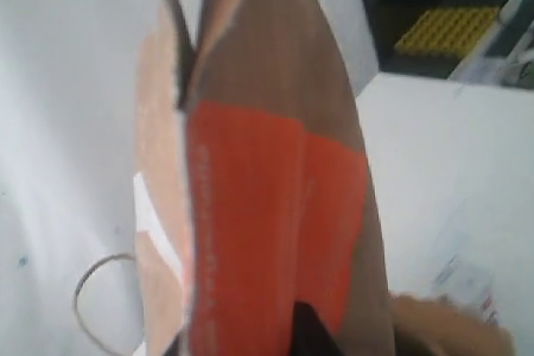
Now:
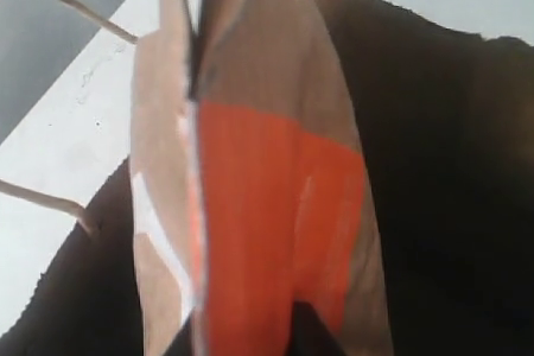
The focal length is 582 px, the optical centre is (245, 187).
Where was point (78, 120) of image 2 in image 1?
hidden
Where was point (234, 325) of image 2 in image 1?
moved
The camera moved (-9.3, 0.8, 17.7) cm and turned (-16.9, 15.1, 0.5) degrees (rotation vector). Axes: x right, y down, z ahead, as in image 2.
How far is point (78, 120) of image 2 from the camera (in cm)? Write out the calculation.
Same point in image 1: hidden, so can't triangulate
Depth by eye ≈ 55.5 cm
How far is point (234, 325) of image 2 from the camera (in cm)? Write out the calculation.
Same point in image 1: it moved, so can't triangulate
Depth by eye ≈ 8.2 cm
